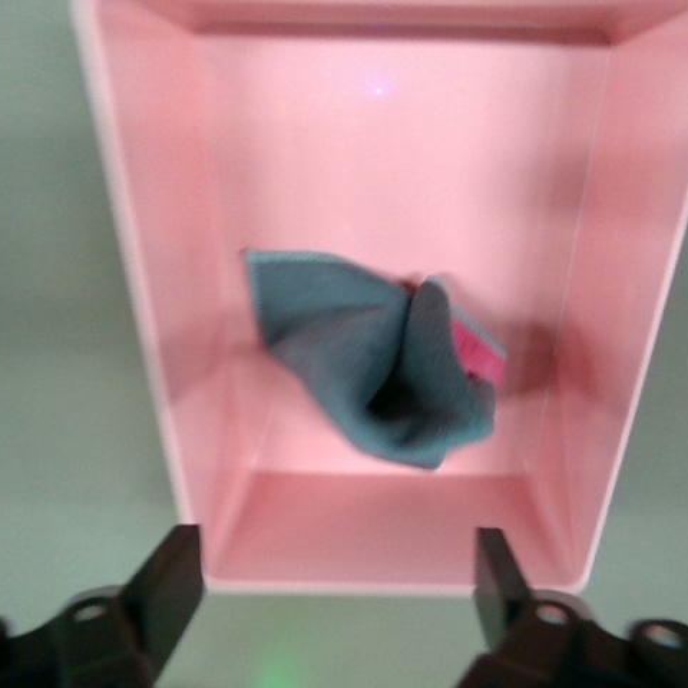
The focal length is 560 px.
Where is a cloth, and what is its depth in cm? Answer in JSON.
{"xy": [374, 367], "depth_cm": 32.0}
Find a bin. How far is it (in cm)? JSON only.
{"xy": [142, 287], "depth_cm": 25.5}
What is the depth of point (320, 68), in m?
0.297
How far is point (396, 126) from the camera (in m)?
0.311
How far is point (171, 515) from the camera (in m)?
0.448
